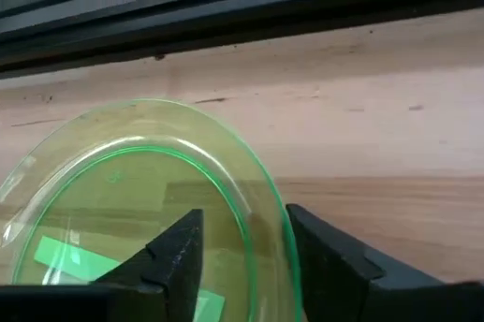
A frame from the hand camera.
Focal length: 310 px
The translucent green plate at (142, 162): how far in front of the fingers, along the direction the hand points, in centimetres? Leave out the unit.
2.5
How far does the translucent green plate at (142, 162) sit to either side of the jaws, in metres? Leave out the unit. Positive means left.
+0.043
